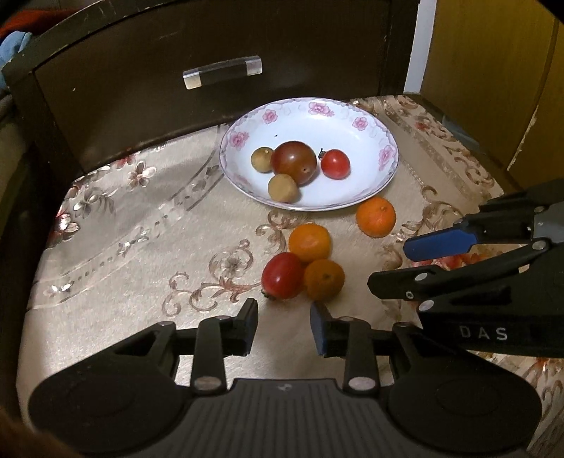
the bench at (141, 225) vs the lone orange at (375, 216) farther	bench
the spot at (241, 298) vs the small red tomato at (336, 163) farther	small red tomato at (336, 163)
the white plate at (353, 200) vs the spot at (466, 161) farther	spot at (466, 161)
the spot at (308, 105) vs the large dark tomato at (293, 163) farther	spot at (308, 105)
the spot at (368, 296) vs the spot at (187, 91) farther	spot at (187, 91)
